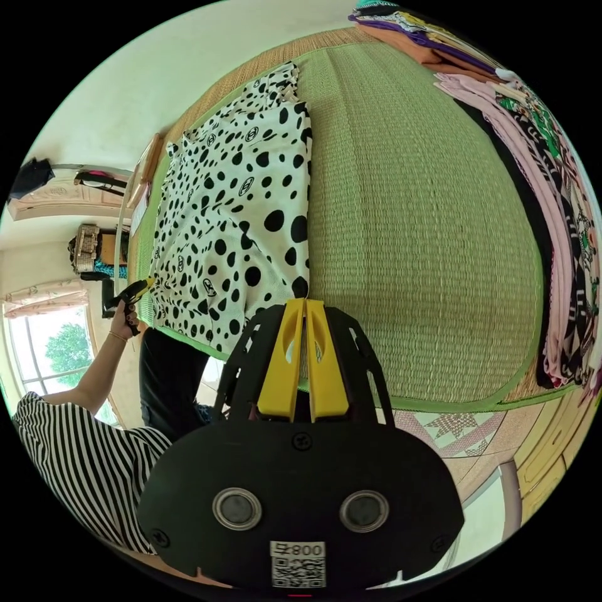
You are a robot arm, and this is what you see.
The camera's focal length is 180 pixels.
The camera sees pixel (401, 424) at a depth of 697 millimeters.
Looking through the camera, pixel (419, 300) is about 157 millimeters away.
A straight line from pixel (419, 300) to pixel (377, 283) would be 47 millimeters long.
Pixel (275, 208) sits 224 millimeters from the camera.
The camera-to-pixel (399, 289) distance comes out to 166 millimeters.
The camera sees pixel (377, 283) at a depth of 174 millimeters.
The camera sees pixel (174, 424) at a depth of 378 millimeters.
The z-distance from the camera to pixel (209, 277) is 301 millimeters.
